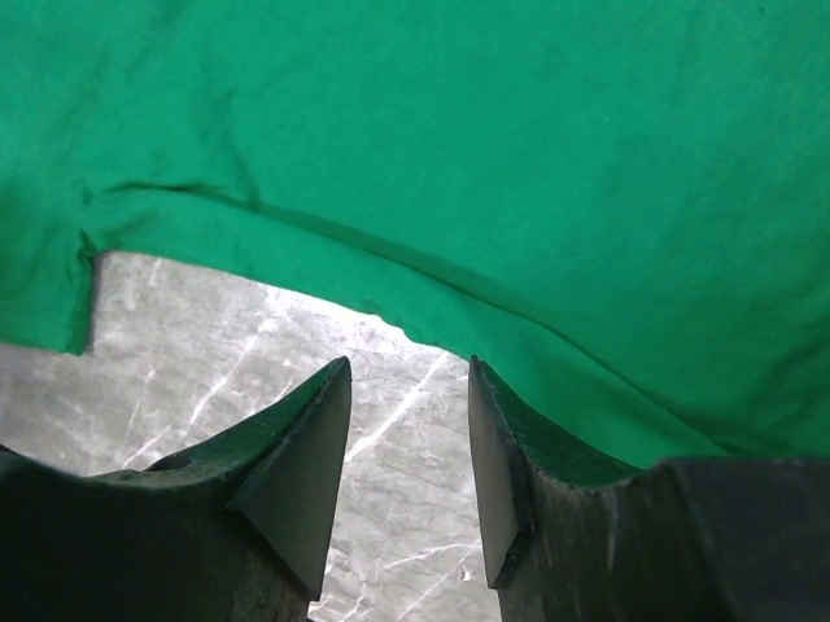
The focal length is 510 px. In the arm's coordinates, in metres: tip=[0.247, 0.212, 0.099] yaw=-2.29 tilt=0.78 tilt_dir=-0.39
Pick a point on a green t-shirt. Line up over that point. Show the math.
Green t-shirt: at (575, 191)
Spot straight below the gripper: (474, 323)
Error right in the picture ≈ 0.041 m
Error up in the picture ≈ 0.057 m
Picture right, in the arm's axes = (cos(yaw), sin(yaw)) = (cos(-2.29), sin(-2.29)) = (-0.659, -0.752)
Picture up, in the arm's axes = (-sin(yaw), cos(yaw)) = (0.752, -0.659)
Move = error right × picture right + error up × picture up = 0.041 × (-0.659, -0.752) + 0.057 × (0.752, -0.659) = (0.016, -0.068) m
Goal = tip + move = (0.247, 0.212) + (0.016, -0.068) = (0.263, 0.144) m
Distance to move = √(0.016² + (-0.068)²) = 0.070 m
Lined up before moving (within 0.02 m)? 0.070 ≥ 0.02, so no
